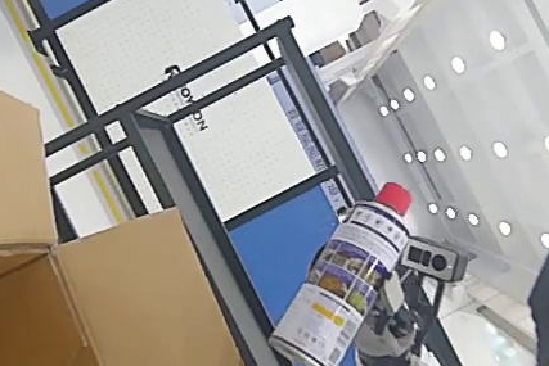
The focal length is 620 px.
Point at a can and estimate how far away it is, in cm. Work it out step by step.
Position in the image: (364, 248)
Edges: (317, 256), (377, 291)
Apparent span = sqrt((377 - 317)**2 + (291 - 256)**2) = 69 px
Actual span ~ 6.1 cm
Distance from the camera = focal length * actual span / apparent span = 620 * 6.1 / 69 = 54.8 cm
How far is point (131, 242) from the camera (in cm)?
55.2
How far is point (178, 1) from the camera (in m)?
3.261
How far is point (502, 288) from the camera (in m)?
6.967
